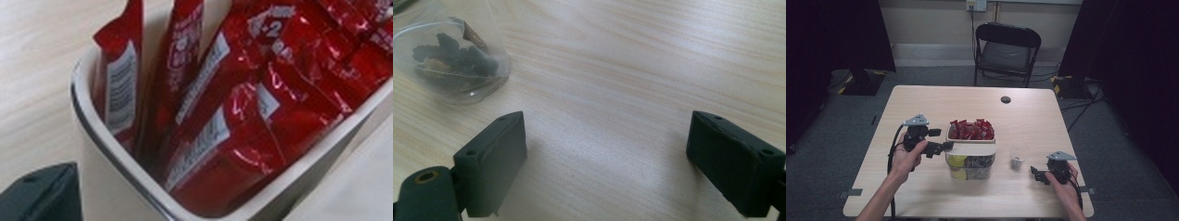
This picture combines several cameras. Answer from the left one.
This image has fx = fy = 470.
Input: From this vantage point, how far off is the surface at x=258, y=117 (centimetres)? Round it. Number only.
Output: 12
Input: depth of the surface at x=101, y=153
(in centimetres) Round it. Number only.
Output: 12
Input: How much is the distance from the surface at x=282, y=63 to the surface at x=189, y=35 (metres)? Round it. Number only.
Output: 0.03
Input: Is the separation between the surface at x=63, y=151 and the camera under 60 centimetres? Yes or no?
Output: yes
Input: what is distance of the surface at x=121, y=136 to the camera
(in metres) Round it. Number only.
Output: 0.15
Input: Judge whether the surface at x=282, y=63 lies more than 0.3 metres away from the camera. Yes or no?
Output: no
